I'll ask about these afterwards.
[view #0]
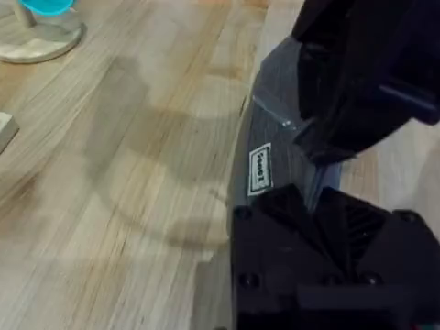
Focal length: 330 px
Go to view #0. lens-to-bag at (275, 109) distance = 8.6 in.
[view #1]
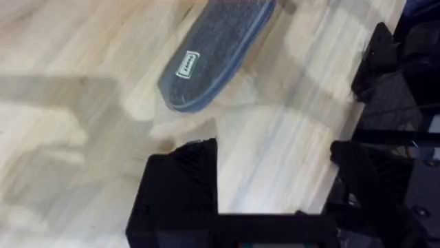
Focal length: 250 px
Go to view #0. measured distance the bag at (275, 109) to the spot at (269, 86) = 1.0 in.
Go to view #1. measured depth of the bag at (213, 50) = 11.7 in.
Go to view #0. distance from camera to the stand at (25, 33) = 13.0 in.
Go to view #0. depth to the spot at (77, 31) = 13.5 in.
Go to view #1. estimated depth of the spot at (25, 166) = 11.1 in.
